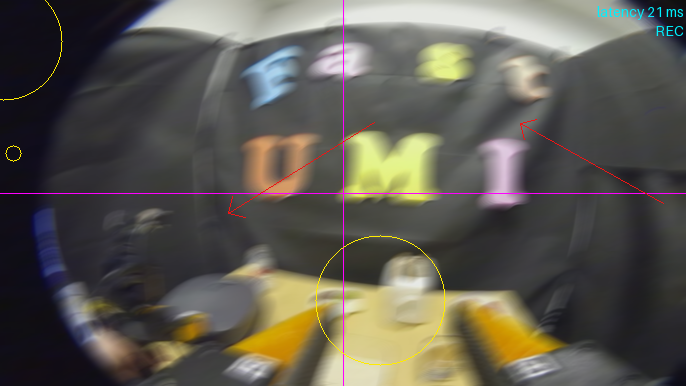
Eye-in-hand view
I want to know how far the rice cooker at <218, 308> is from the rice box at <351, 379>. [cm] 32.8
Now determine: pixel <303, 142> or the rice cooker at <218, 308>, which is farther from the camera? pixel <303, 142>
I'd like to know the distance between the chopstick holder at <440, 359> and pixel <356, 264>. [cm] 63.5
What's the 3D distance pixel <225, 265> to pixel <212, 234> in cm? 19.1
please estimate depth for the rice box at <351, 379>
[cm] 35.8
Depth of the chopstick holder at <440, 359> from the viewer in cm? 33.0
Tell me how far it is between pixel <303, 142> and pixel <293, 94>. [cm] 28.6
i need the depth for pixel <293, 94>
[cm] 101.8
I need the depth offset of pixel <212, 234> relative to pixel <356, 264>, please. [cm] 15.3
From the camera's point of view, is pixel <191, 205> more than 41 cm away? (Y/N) Y
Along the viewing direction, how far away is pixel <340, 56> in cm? 97.0
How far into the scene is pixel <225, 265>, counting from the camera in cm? 111.1
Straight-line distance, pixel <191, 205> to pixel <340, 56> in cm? 104.2
